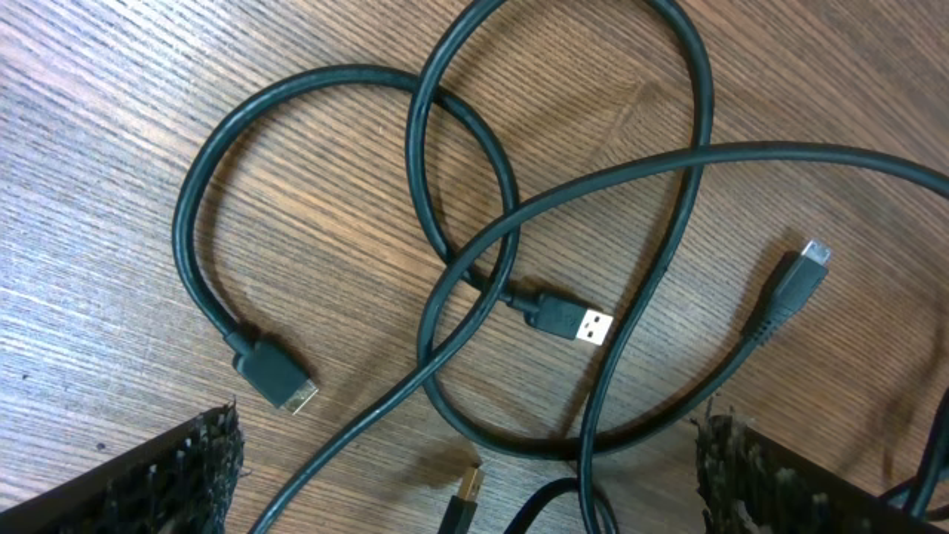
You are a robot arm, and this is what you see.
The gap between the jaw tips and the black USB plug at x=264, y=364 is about 89 mm.
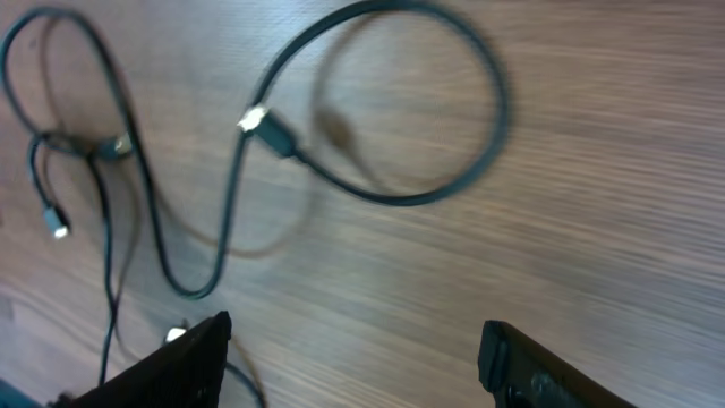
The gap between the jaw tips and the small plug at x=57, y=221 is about 365 mm.
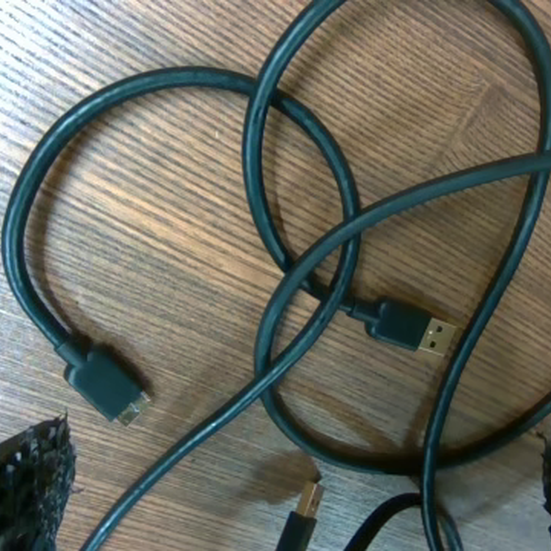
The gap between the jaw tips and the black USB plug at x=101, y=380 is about 89 mm.
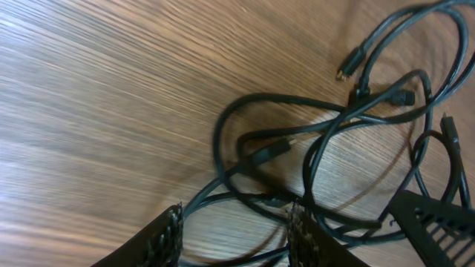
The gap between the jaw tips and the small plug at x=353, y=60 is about 170 mm.
